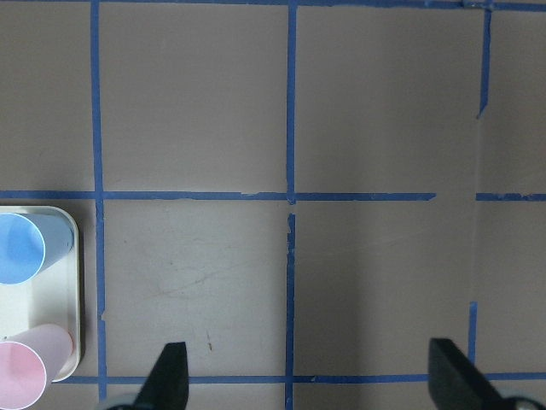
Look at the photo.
(1) What is the projected distance from the fingertips to the cup at x=31, y=239 along the approach direction?
Solution: about 320 millimetres
(2) what sideways move puts the gripper in line with the cup at x=31, y=239?
Solution: left 314 millimetres
